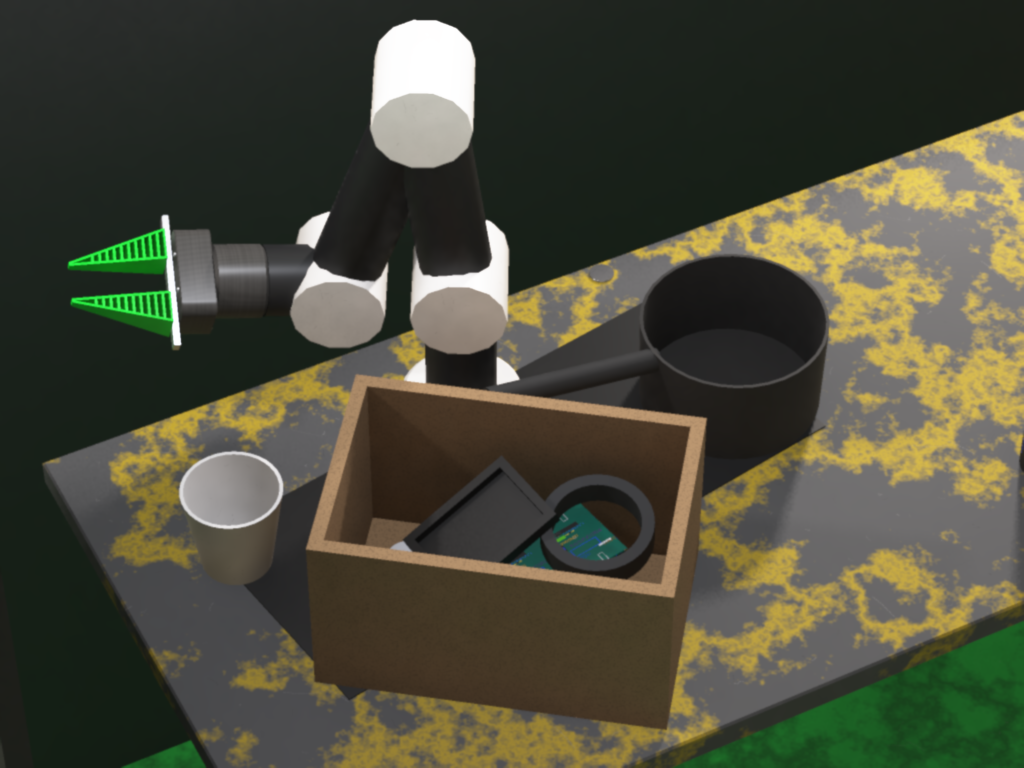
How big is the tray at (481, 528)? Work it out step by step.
True size ≈ 9.1 cm
Edge pixels: (449, 556), (531, 487)
Apparent size = √((531 - 449)² + (556 - 487)²) = 107 px
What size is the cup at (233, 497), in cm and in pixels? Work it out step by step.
True size ≈ 11.3 cm
Edge pixels: (218, 453), (260, 577)
Apparent size = √((260 - 218)² + (577 - 453)²) = 131 px
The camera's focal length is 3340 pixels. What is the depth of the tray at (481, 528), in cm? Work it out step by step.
Distance from the camera = focal length · true size / apparent size = 3340 · 9.1 / 107 = 284.1 cm
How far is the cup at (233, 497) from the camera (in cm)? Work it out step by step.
Distance from the camera = focal length · true size / apparent size = 3340 · 11.3 / 131 = 288.1 cm
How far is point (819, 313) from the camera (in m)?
3.02
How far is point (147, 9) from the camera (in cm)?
307.9
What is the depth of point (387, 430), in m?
2.87
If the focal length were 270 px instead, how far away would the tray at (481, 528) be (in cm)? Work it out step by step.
Distance from the camera = focal length · true size / apparent size = 270 · 9.1 / 107 = 23.0 cm
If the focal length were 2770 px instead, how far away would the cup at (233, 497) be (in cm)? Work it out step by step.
Distance from the camera = focal length · true size / apparent size = 2770 · 11.3 / 131 = 238.9 cm
